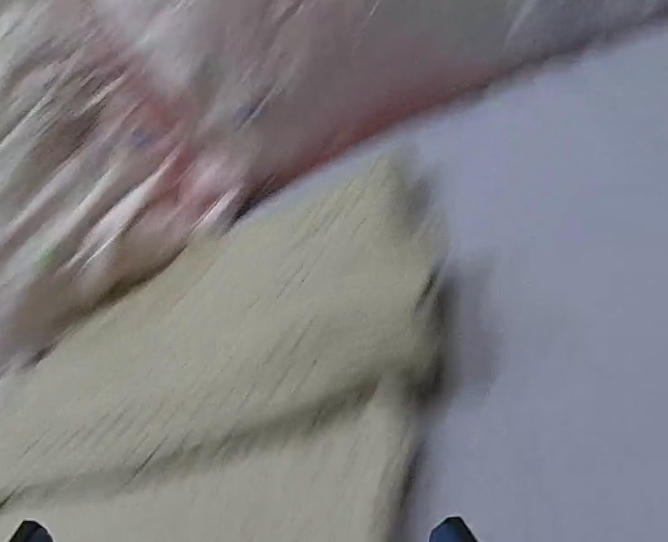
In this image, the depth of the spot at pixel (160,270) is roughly 45.5 cm.
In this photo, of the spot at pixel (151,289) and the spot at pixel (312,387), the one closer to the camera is the spot at pixel (312,387).
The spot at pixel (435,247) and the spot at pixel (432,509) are 13.8 cm apart.
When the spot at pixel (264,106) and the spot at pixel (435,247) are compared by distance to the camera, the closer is the spot at pixel (435,247).
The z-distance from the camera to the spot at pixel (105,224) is 44.4 cm.
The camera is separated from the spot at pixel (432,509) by 19.6 cm.
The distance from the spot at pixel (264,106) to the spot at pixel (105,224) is 17.4 cm.
